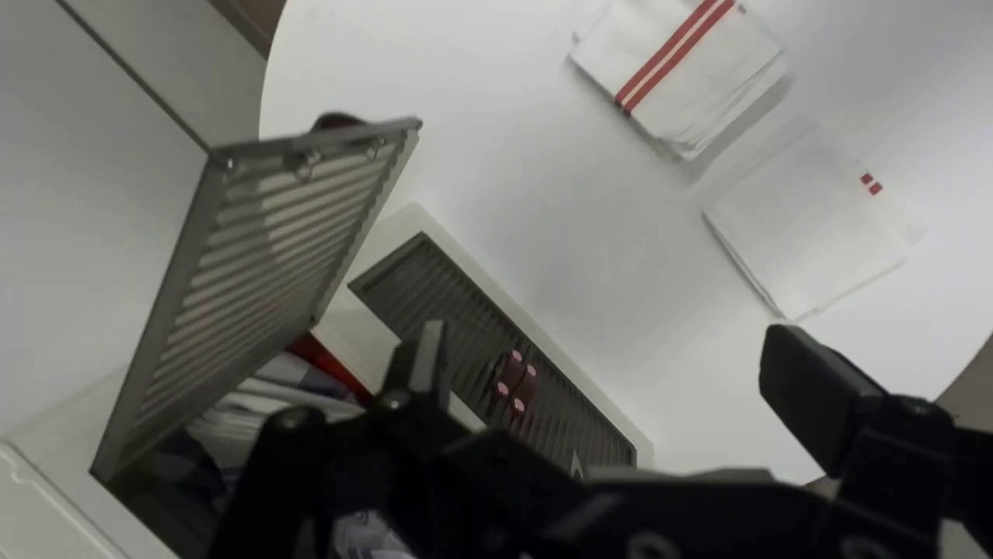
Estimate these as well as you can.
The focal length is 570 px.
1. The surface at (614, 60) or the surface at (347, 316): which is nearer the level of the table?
The surface at (614, 60).
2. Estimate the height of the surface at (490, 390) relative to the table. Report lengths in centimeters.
Approx. 20 cm.
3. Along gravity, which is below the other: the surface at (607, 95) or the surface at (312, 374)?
The surface at (607, 95).
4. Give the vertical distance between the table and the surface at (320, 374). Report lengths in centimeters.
Approx. 32 cm.
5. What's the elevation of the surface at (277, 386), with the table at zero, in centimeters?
Approx. 35 cm.
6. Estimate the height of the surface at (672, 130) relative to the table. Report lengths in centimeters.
Approx. 4 cm.
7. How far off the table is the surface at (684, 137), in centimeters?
Approx. 4 cm.
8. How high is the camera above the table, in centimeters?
Approx. 70 cm.
